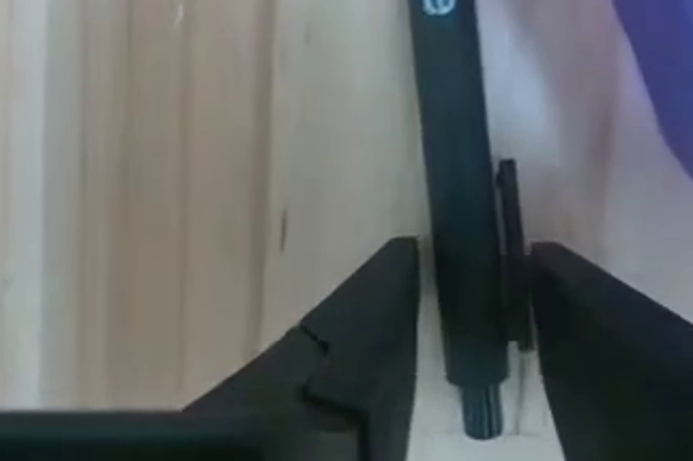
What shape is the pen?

Long, thin and cylindrical

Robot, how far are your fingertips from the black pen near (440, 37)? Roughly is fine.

4 cm

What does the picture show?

It shows a black gripper positioned around a dark pen on a light wooden surface, with something purple at the edge.

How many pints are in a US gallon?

There are 8 pints in a US gallon.

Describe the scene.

A dark pen with a clip lies between two black gripper fingers on a pale wooden surface. The wood has visible grain running up and down the picture. Part of a purple object shows at the upper right edge.

